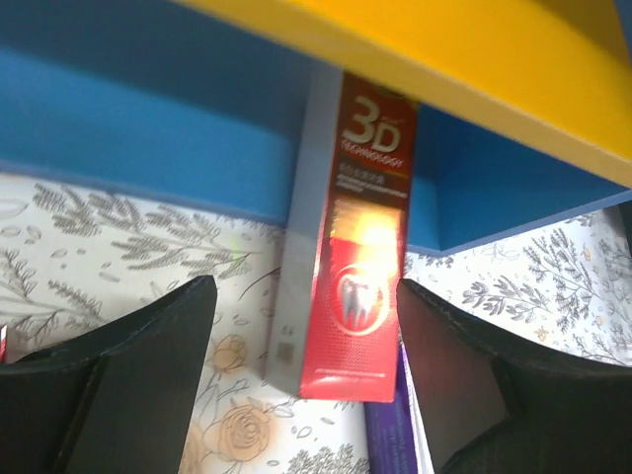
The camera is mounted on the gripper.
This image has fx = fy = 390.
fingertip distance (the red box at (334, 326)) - 0.043 meters
